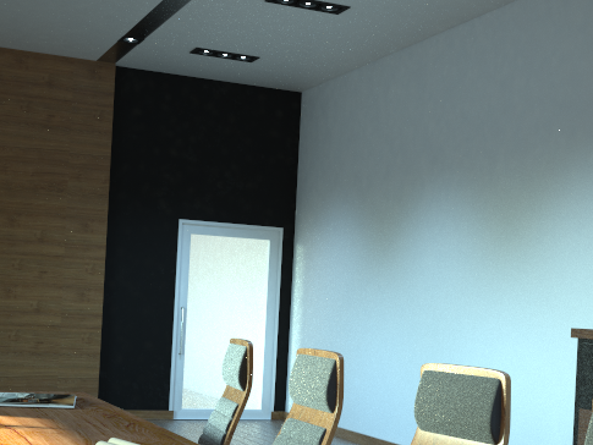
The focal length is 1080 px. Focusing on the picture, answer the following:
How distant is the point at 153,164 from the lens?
1172 centimetres

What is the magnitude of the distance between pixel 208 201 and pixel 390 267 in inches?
108

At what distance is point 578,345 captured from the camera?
607 cm

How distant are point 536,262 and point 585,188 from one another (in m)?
0.73

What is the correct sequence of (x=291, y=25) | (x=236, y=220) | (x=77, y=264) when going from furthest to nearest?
(x=236, y=220) → (x=77, y=264) → (x=291, y=25)

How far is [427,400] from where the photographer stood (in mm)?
3189

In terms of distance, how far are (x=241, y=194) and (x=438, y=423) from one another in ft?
29.7

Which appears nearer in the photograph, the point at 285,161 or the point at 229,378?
the point at 229,378

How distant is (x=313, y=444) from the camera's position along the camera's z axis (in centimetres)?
366

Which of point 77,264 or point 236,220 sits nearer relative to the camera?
point 77,264

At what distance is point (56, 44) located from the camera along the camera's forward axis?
10848mm

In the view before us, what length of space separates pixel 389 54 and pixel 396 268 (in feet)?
6.78

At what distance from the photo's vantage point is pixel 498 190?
8382 mm

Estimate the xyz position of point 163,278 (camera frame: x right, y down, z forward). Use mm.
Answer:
(-1424, 601, 11695)

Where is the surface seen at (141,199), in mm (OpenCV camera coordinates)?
(-1642, -232, 11656)

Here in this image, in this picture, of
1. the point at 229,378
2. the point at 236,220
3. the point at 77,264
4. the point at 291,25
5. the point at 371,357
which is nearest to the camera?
the point at 229,378

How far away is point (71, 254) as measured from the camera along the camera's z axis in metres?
11.2

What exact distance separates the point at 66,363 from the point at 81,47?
318 centimetres

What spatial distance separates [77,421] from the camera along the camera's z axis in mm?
4101

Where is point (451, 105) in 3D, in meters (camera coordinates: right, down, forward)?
(1.31, -0.98, 9.18)

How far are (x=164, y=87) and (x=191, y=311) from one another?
2.42 metres

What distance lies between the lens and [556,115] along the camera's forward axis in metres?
7.74

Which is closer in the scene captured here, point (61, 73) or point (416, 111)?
point (416, 111)
